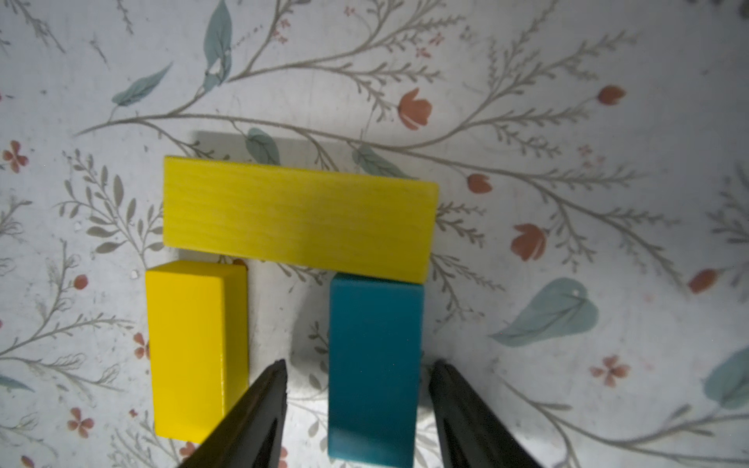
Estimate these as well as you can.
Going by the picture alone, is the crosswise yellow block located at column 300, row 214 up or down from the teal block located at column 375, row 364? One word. Up.
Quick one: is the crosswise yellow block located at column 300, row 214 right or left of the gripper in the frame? Left.
